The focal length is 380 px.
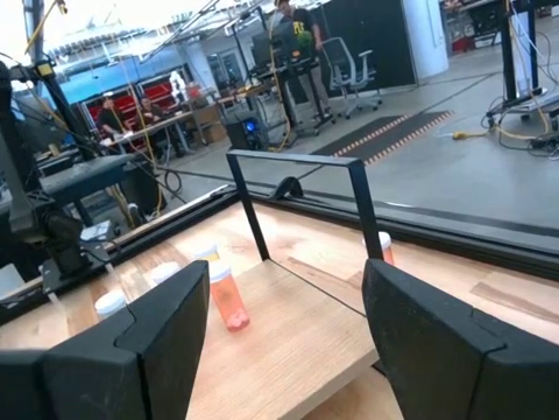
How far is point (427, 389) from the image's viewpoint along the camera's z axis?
0.076 metres

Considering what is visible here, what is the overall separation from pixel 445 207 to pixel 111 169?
5.848ft

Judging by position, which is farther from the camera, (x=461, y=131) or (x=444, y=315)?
(x=461, y=131)

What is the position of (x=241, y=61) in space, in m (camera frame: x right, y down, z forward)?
(-0.495, -1.900, 4.787)

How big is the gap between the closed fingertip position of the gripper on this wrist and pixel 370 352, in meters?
0.224

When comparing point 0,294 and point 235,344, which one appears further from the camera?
point 0,294

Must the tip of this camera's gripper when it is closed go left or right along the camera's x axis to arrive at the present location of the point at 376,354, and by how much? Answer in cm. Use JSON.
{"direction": "right", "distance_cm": 7.4}

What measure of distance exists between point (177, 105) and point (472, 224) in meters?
3.593

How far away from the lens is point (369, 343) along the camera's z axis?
30.8cm

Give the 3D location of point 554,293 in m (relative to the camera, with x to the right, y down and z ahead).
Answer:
(0.249, 0.076, 0.358)

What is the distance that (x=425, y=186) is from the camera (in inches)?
96.76

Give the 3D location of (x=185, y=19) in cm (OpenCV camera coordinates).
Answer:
(-110.7, -223.3, 432.6)

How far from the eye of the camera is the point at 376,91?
16.031 feet

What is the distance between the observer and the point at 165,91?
4.464 meters

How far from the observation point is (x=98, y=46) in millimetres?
4039

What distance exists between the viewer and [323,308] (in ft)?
1.184

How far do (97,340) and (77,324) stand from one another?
1.946 feet

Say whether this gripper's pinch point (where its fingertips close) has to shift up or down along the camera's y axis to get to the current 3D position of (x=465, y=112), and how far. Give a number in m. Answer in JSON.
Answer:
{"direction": "up", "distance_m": 0.839}

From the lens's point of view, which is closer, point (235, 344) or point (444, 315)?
point (444, 315)

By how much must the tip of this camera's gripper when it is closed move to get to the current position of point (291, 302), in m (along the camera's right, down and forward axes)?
(0.009, 0.075, 0.274)

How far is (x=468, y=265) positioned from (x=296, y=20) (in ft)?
13.379

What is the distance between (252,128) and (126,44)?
1.728 metres

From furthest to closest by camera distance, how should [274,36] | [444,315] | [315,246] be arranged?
[274,36] → [315,246] → [444,315]

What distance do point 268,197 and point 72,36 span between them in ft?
13.829

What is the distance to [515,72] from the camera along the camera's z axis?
277.6 centimetres

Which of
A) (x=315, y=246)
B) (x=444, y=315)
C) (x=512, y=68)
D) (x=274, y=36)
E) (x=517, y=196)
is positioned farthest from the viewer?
(x=274, y=36)

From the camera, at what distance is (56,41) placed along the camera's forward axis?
3788 mm
